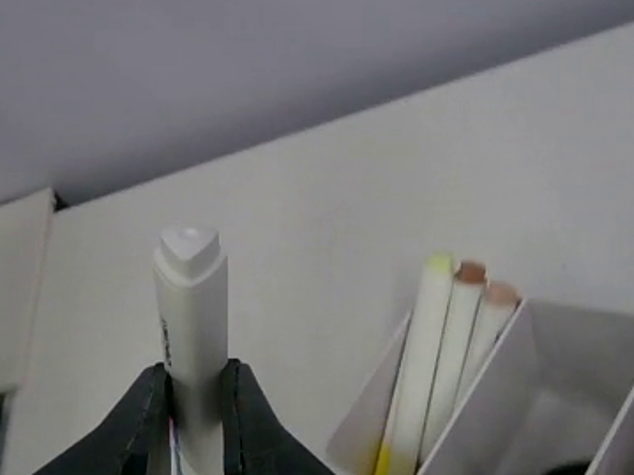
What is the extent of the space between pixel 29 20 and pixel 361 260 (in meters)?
0.256

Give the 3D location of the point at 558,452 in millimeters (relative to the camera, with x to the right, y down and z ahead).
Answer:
(106, 96, 318)

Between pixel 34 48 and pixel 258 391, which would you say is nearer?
pixel 258 391

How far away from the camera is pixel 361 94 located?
0.497m

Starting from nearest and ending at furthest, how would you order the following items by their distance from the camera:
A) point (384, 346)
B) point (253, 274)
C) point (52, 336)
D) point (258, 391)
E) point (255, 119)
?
point (258, 391), point (384, 346), point (253, 274), point (52, 336), point (255, 119)

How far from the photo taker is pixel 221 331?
0.419ft

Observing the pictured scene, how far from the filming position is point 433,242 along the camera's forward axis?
1.339 ft

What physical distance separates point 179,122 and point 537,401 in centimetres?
31.1

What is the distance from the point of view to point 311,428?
1.201ft

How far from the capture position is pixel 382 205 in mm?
435

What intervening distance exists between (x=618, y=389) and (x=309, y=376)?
158 millimetres

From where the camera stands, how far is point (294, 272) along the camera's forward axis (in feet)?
1.410

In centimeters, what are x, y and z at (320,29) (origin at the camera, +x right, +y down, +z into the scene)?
(0.1, -13.0, 45.2)

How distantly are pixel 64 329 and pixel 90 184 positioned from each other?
136 millimetres

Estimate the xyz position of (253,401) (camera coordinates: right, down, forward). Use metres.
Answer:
(-0.011, 0.028, 0.116)

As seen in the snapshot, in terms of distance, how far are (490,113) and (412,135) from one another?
47 mm

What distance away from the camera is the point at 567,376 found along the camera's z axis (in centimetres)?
29.8

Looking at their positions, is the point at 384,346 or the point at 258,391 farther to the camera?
the point at 384,346

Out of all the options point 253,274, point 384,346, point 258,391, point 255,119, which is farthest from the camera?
point 255,119

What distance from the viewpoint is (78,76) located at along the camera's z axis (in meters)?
0.467

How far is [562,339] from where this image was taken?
273mm

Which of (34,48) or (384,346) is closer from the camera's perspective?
(384,346)

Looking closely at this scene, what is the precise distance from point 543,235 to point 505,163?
5.6 centimetres
